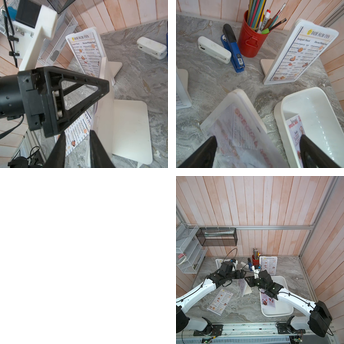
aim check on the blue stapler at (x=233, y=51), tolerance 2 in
No.
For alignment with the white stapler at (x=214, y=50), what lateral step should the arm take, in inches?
Relative to the jaws, the side-to-side position of the white stapler at (x=214, y=50) is 5.2 in to the left.
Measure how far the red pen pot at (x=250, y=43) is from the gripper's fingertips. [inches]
The straight-line distance between the gripper tips and the red pen pot at (x=250, y=43) is 11.2 in.
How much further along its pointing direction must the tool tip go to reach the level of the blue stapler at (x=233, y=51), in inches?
The approach depth from the fingertips to the blue stapler at (x=233, y=51) is about 10.3 in.
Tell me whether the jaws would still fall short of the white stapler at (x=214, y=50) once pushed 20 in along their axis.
No.
